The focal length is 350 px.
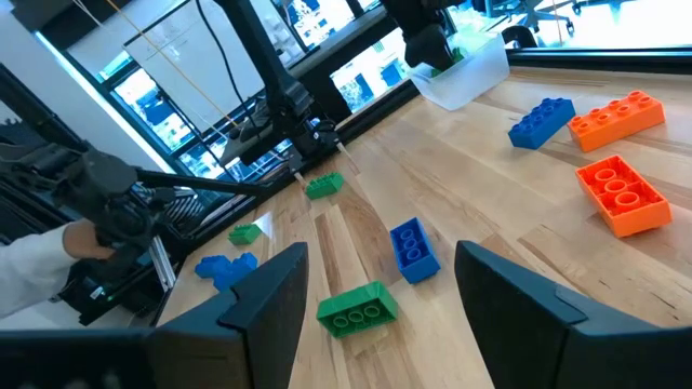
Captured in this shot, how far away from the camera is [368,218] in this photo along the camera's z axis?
460 mm

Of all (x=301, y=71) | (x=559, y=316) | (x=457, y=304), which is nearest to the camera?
(x=559, y=316)

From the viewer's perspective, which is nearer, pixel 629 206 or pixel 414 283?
pixel 629 206

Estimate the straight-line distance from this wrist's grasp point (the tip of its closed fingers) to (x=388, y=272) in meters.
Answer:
0.253

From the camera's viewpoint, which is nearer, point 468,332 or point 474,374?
point 474,374

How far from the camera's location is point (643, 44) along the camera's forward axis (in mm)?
395

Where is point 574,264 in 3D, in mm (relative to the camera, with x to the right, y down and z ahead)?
(159, 50, 250)

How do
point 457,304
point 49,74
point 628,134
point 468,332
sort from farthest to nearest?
1. point 49,74
2. point 628,134
3. point 457,304
4. point 468,332

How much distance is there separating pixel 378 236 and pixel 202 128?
3.321 metres

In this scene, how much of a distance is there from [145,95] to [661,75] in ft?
11.900

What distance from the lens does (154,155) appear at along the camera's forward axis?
3259 mm

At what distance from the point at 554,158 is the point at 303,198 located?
16.43 inches

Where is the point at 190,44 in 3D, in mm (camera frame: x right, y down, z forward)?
(-1407, -1301, 3016)

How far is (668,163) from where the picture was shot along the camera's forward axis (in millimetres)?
271

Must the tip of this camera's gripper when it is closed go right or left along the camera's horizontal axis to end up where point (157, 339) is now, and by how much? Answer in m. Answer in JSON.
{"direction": "left", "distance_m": 0.031}

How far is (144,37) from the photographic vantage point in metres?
2.927

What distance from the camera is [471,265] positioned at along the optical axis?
0.092 metres

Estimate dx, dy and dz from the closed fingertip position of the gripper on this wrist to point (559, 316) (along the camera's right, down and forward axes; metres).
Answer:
(0.026, 0.003, -0.048)

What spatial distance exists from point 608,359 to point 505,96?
52.4 centimetres

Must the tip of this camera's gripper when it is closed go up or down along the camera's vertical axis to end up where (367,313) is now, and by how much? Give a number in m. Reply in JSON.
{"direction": "down", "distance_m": 0.084}

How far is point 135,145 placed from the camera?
316.3 cm

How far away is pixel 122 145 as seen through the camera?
3118 mm

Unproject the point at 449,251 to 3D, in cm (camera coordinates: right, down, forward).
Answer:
(9.0, 5.3, 33.0)

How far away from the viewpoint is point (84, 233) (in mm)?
477

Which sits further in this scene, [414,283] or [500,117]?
[500,117]

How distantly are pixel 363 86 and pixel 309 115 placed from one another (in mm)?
2453

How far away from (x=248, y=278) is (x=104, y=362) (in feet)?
0.144
